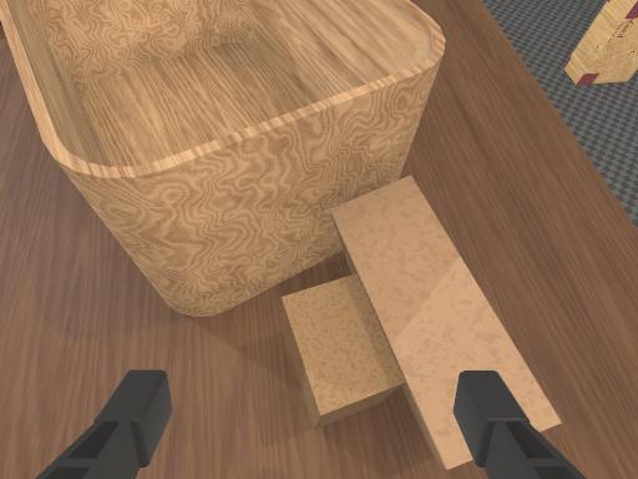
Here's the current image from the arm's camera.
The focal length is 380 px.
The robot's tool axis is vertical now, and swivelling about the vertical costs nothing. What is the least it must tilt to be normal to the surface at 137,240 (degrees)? Roughly 90°.
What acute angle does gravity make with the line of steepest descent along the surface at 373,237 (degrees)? Roughly 75°.
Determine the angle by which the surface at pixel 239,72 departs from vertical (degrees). Roughly 90°.
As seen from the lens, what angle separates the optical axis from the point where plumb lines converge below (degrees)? Roughly 31°.
